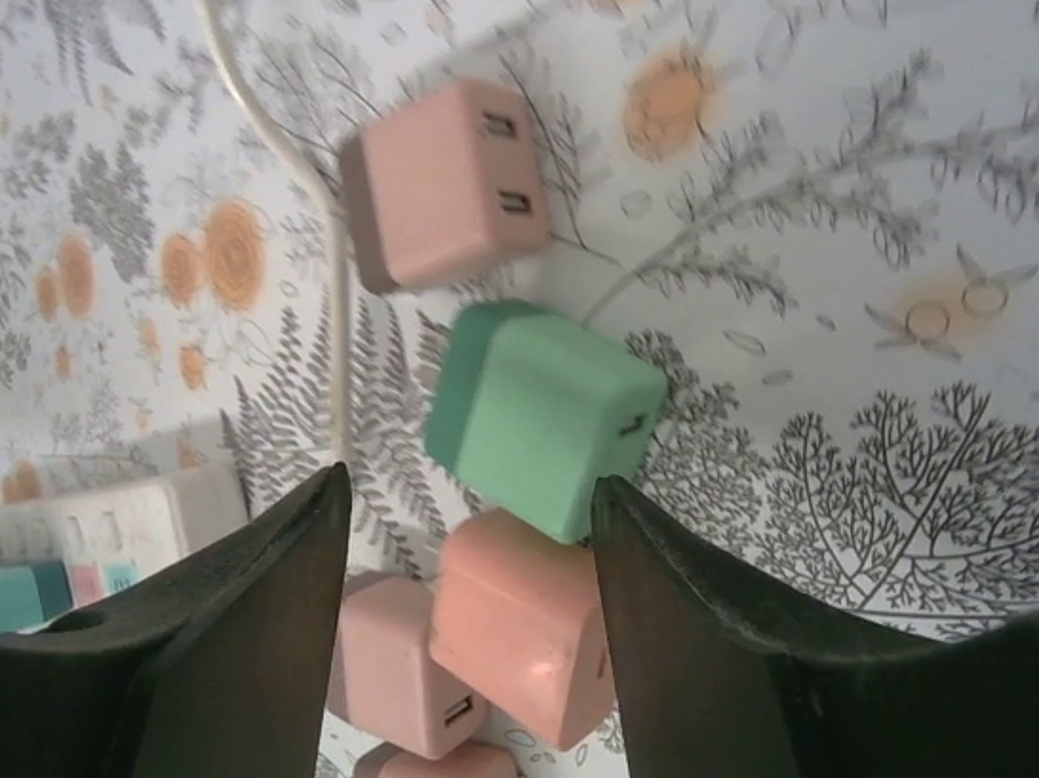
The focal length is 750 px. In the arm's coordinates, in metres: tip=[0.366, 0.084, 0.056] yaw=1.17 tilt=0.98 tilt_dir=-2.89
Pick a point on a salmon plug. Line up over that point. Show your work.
Salmon plug: pixel (522, 624)
Where the gripper would land: (524, 473)
Offset right in the picture ≈ 0.001 m
Offset up in the picture ≈ -0.035 m
Picture right, in the arm's axes = (cos(yaw), sin(yaw)) = (cos(1.17), sin(1.17)) = (0.390, 0.921)
Picture up, in the arm's axes = (-sin(yaw), cos(yaw)) = (-0.921, 0.390)
Move = offset right × picture right + offset up × picture up = 0.001 × (0.390, 0.921) + (-0.035) × (-0.921, 0.390) = (0.033, -0.013) m
Target = tip + move = (0.366, 0.084) + (0.033, -0.013) = (0.399, 0.071) m
Distance to move = √(0.033² + (-0.013)²) = 0.035 m
Lined up to begin with (within 0.02 m)? 0.035 ≥ 0.02, so no
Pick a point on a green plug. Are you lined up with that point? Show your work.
Green plug: pixel (541, 404)
Where the gripper would land: (524, 473)
Offset right in the picture ≈ 0.004 m
Offset up in the picture ≈ 0.016 m
Picture right, in the arm's axes = (cos(yaw), sin(yaw)) = (cos(1.17), sin(1.17)) = (0.390, 0.921)
Picture up, in the arm's axes = (-sin(yaw), cos(yaw)) = (-0.921, 0.390)
Move = offset right × picture right + offset up × picture up = 0.004 × (0.390, 0.921) + 0.016 × (-0.921, 0.390) = (-0.013, 0.010) m
Target = tip + move = (0.366, 0.084) + (-0.013, 0.010) = (0.353, 0.094) m
Distance to move = √((-0.013)² + 0.010²) = 0.016 m
Lined up (within 0.02 m)? 0.016 < 0.02, so yes
